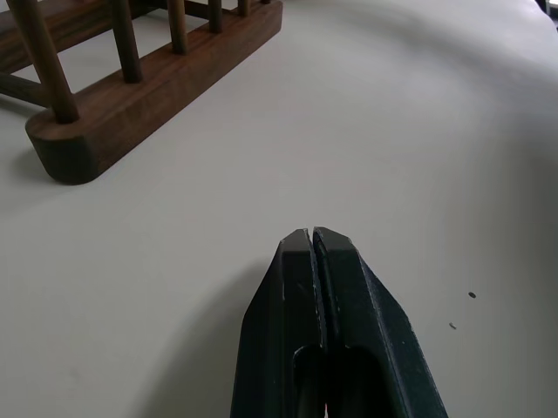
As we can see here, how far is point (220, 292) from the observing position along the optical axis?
0.11 meters

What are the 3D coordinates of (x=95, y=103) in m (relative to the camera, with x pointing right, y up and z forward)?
(-0.078, 0.045, 0.144)

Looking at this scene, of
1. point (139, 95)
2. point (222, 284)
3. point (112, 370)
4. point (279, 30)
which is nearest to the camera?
point (112, 370)

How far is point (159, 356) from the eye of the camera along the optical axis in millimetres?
91

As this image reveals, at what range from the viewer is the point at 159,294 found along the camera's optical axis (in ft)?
0.34

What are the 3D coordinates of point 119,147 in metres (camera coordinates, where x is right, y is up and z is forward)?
(-0.068, 0.027, 0.146)

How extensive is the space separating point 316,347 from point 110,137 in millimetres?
124

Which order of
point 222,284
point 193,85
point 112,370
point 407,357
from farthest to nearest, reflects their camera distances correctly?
point 193,85 > point 222,284 > point 112,370 > point 407,357

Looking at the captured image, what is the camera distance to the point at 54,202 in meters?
0.13

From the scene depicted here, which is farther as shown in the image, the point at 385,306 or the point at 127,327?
the point at 127,327

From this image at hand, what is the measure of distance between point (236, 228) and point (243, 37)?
15.5cm

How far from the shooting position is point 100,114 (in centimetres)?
14.0

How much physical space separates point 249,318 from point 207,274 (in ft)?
0.15

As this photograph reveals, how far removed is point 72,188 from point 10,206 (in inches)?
0.82

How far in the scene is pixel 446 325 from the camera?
0.348ft

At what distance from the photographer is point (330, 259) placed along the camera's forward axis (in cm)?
7.5

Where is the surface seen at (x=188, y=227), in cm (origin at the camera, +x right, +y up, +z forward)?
(-3.3, -0.6, 12.4)

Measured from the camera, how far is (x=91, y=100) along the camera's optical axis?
14.4cm

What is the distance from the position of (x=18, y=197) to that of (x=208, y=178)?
7.0 cm

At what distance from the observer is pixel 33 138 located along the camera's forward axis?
125 mm

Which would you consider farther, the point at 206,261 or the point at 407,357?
the point at 206,261

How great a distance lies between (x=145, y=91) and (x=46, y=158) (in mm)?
53

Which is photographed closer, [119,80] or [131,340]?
[131,340]
